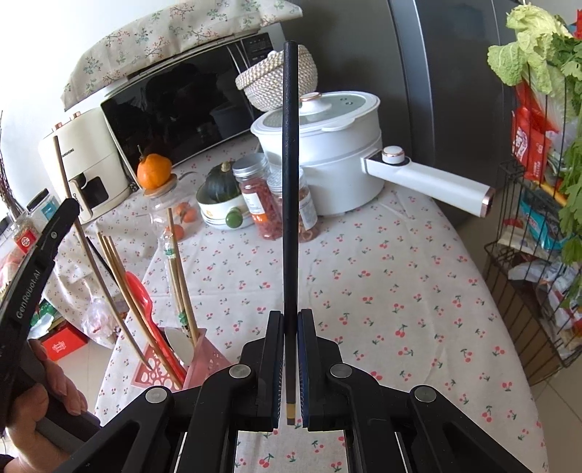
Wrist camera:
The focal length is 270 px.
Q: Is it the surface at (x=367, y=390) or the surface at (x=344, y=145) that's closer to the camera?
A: the surface at (x=367, y=390)
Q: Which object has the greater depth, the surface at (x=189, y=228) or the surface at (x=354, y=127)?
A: The surface at (x=189, y=228) is farther.
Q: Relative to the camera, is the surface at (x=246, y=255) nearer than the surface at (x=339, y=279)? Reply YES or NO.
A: NO
